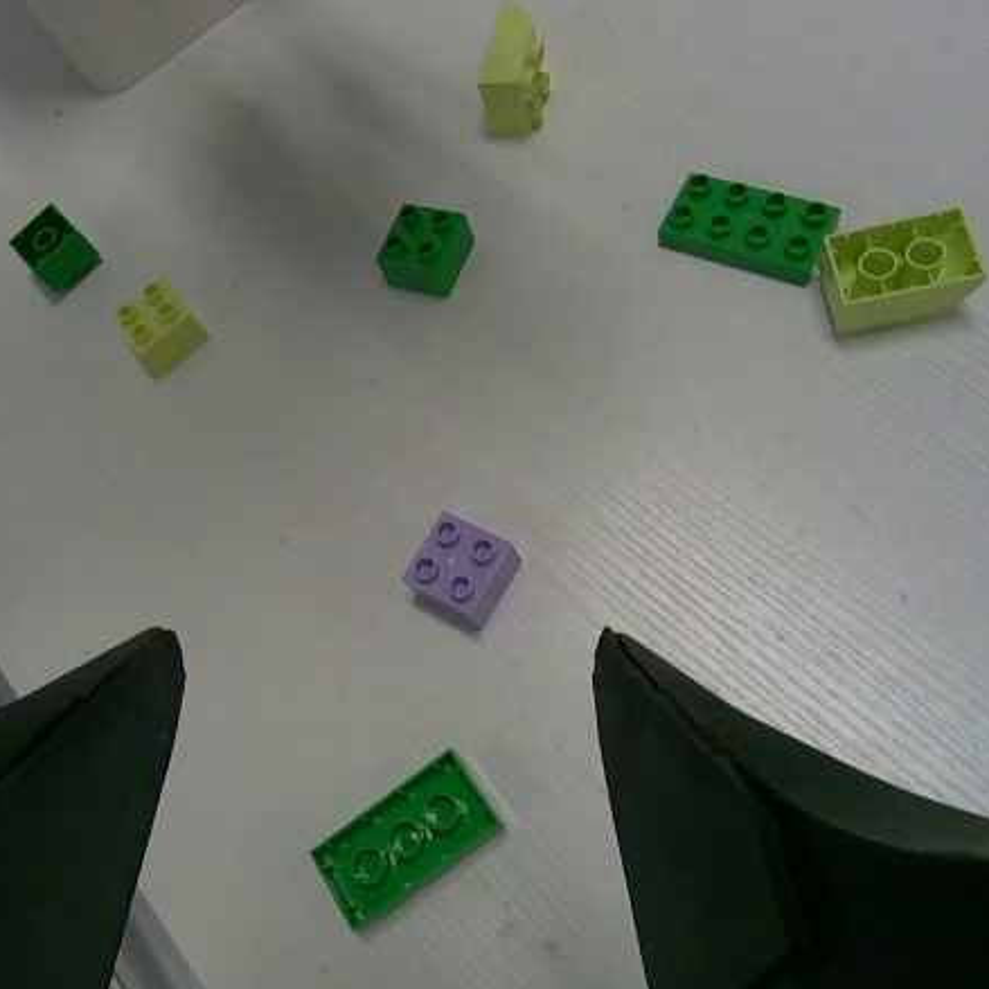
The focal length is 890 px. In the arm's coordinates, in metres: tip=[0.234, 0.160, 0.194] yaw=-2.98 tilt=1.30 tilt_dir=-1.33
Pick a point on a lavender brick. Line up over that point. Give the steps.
Lavender brick: pixel (465, 564)
Going straight down, the gripper lands at: (548, 794)
Gap right in the image ≈ -0.024 m
Gap up in the image ≈ 0.081 m
Image right, in the arm's axes = (cos(yaw), sin(yaw)) = (cos(-2.98), sin(-2.98)) = (-0.987, -0.161)
Image up, in the arm's axes = (-sin(yaw), cos(yaw)) = (0.161, -0.987)
Move = gap right × image right + gap up × image up = -0.024 × (-0.987, -0.161) + 0.081 × (0.161, -0.987) = (0.037, -0.076) m
Goal = tip + move = (0.234, 0.160) + (0.037, -0.076) = (0.271, 0.084) m
Length of the move = √(0.037² + (-0.076)²) = 0.085 m
Lined up already (within 0.02 m)? 0.085 ≥ 0.02, so no
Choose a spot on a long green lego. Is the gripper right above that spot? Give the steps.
Long green lego: pixel (435, 816)
Going straight down, the gripper lands at: (548, 794)
Gap right in the image ≈ -0.040 m
Gap up in the image ≈ -0.008 m
Image right, in the arm's axes = (cos(yaw), sin(yaw)) = (cos(-2.98), sin(-2.98)) = (-0.987, -0.161)
Image up, in the arm's axes = (-sin(yaw), cos(yaw)) = (0.161, -0.987)
Move = gap right × image right + gap up × image up = -0.040 × (-0.987, -0.161) + (-0.008) × (0.161, -0.987) = (0.038, 0.014) m
Goal = tip + move = (0.234, 0.160) + (0.038, 0.014) = (0.272, 0.174) m
Length of the move = √(0.038² + 0.014²) = 0.040 m
Lined up (within 0.02 m)? 0.040 ≥ 0.02, so no
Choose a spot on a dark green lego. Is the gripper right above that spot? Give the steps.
Dark green lego: pixel (746, 226)
Going straight down, the gripper lands at: (548, 794)
Gap right in the image ≈ 0.093 m
Gap up in the image ≈ 0.217 m
Image right, in the arm's axes = (cos(yaw), sin(yaw)) = (cos(-2.98), sin(-2.98)) = (-0.987, -0.161)
Image up, in the arm's axes = (-sin(yaw), cos(yaw)) = (0.161, -0.987)
Move = gap right × image right + gap up × image up = 0.093 × (-0.987, -0.161) + 0.217 × (0.161, -0.987) = (-0.057, -0.229) m
Goal = tip + move = (0.234, 0.160) + (-0.057, -0.229) = (0.177, -0.069) m
Length of the move = √((-0.057)² + (-0.229)²) = 0.236 m
Lined up (within 0.02 m)? 0.236 ≥ 0.02, so no
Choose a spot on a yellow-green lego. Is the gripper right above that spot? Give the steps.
Yellow-green lego: pixel (897, 271)
Going straight down, the gripper lands at: (548, 794)
Gap right in the image ≈ 0.140 m
Gap up in the image ≈ 0.178 m
Image right, in the arm's axes = (cos(yaw), sin(yaw)) = (cos(-2.98), sin(-2.98)) = (-0.987, -0.161)
Image up, in the arm's axes = (-sin(yaw), cos(yaw)) = (0.161, -0.987)
Move = gap right × image right + gap up × image up = 0.140 × (-0.987, -0.161) + 0.178 × (0.161, -0.987) = (-0.110, -0.198) m
Goal = tip + move = (0.234, 0.160) + (-0.110, -0.198) = (0.124, -0.038) m
Length of the move = √((-0.110)² + (-0.198)²) = 0.227 m
Lined up (within 0.02 m)? 0.227 ≥ 0.02, so no
